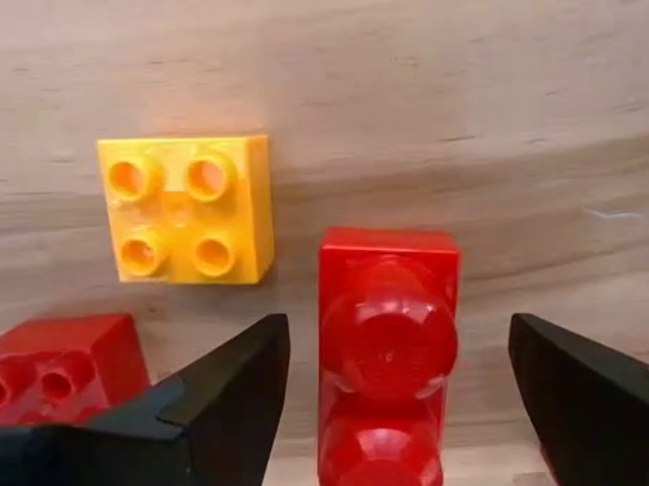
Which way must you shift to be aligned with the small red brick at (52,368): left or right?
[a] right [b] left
[b] left
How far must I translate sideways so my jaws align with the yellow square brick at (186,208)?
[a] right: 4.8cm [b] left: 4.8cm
[b] left: 4.8cm
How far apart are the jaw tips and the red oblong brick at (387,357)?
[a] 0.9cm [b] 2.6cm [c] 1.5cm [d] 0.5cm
[b] 2.6cm
